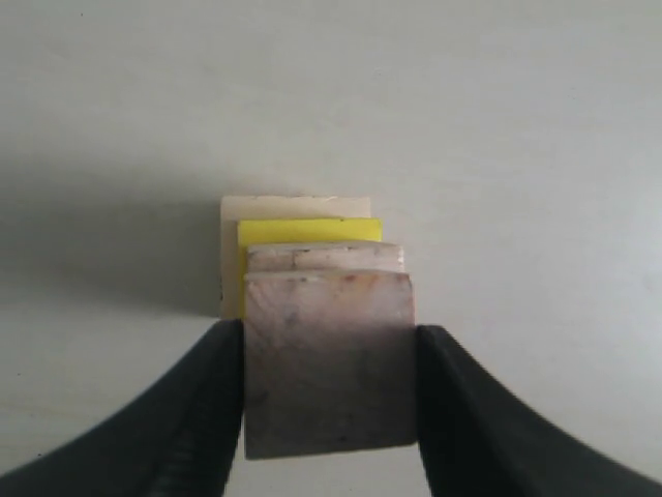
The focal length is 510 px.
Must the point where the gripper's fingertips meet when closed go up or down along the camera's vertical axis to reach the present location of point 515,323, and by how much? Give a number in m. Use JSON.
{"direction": "down", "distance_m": 0.040}

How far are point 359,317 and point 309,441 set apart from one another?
4.5 cm

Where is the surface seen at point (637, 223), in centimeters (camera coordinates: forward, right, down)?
(39.2, 23.5, -0.2)

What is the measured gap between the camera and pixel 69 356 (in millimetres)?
322

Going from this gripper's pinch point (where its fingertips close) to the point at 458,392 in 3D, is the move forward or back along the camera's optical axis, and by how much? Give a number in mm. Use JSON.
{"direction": "back", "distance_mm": 31}

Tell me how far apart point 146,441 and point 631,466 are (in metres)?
0.44

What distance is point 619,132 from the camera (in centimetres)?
38.9

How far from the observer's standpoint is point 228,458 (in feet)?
0.22

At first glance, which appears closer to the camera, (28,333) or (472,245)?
(28,333)

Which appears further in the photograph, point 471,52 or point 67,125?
point 471,52

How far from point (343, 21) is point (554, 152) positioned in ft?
0.59

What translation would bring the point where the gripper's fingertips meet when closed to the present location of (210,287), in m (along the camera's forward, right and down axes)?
(0.216, -0.080, 0.009)

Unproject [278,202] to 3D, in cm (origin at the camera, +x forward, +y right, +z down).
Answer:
(26.4, -2.6, -1.2)

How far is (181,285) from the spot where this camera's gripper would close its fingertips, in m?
0.23

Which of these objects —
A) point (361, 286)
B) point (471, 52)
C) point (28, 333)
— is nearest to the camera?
point (361, 286)

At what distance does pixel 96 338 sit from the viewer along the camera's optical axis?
12.77 inches

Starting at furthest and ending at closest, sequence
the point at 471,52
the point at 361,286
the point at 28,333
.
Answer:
the point at 471,52, the point at 28,333, the point at 361,286

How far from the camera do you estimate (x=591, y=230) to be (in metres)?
0.39

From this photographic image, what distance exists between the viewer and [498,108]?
37.2cm

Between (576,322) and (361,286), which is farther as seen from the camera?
(576,322)

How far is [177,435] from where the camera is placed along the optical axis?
0.240 feet

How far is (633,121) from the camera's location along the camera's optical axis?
391 mm

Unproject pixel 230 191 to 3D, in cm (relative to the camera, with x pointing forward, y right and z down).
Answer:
(33.8, -6.6, -2.3)

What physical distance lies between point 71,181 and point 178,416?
0.29m

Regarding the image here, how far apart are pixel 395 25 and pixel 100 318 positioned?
0.28 metres

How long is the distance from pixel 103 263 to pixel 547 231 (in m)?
0.31

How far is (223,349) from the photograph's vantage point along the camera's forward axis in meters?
0.10
